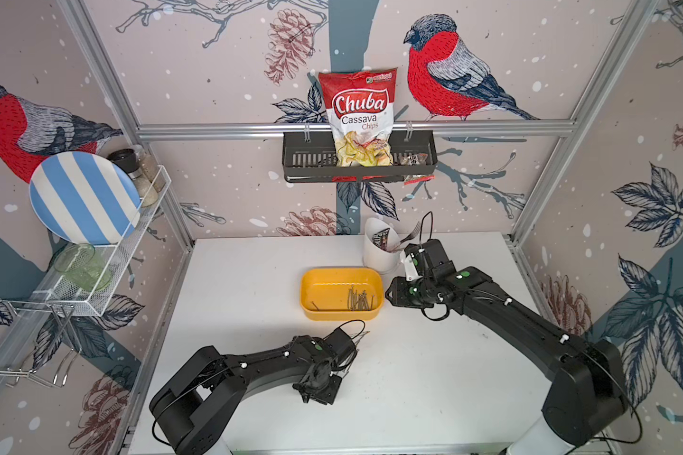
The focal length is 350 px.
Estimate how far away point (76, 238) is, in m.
0.718
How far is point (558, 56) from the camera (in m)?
0.843
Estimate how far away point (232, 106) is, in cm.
91.7
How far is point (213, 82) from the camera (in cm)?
88.6
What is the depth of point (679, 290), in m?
0.690
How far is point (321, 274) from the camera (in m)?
1.080
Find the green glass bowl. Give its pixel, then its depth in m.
(80, 266), 0.684 m
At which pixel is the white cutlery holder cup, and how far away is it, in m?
(381, 253), 1.026 m
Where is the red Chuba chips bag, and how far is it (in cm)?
(360, 103), 81.3 cm
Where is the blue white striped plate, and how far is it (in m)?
(82, 198), 0.733 m
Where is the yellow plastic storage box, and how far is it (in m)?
(328, 294), 1.079 m
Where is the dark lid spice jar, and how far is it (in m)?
(127, 159), 0.809 m
